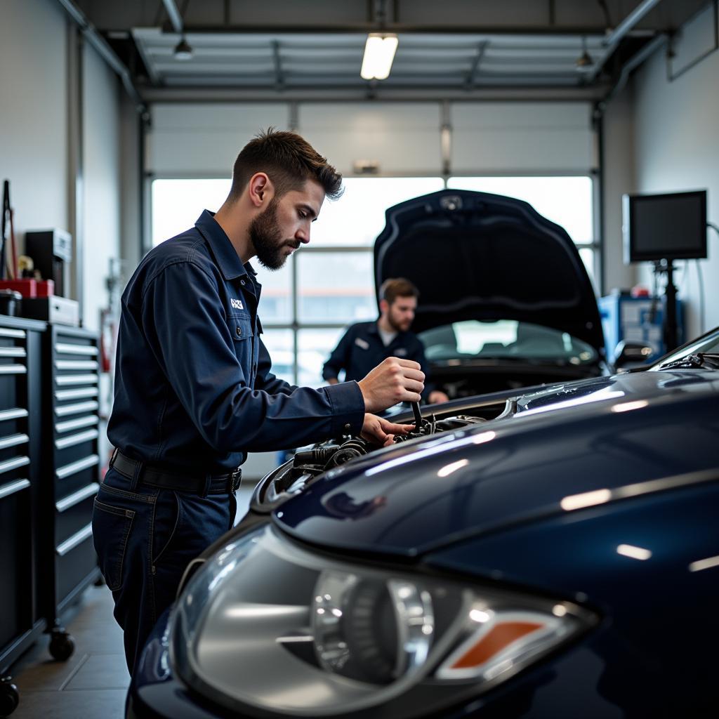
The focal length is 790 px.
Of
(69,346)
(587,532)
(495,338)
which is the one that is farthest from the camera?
(495,338)

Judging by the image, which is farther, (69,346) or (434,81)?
(434,81)

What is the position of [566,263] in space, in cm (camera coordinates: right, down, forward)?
(84, -39, 318)

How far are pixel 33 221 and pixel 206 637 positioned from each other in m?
5.17

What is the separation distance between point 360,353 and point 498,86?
14.6 feet

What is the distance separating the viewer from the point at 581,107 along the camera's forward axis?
7773 mm

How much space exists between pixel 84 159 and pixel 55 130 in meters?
0.57

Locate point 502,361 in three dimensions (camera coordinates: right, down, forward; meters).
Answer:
(0.65, 0.01, 3.61)

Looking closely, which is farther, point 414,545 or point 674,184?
point 674,184

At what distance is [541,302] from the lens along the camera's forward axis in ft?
11.4

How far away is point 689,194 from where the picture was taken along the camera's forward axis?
553cm

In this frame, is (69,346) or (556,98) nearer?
(69,346)

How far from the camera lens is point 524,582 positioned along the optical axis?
63 cm

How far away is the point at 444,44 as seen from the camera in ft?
22.4

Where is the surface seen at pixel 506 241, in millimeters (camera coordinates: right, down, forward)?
(625, -503, 3352)

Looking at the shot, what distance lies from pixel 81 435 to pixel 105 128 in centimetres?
456

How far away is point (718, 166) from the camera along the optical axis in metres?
6.01

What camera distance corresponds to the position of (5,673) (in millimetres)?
2480

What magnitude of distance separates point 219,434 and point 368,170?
6.69 m

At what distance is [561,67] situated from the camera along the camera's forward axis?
741 cm

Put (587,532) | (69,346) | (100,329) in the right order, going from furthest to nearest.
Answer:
(100,329) → (69,346) → (587,532)

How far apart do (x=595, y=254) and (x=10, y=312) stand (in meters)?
6.11

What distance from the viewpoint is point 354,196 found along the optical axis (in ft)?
25.2
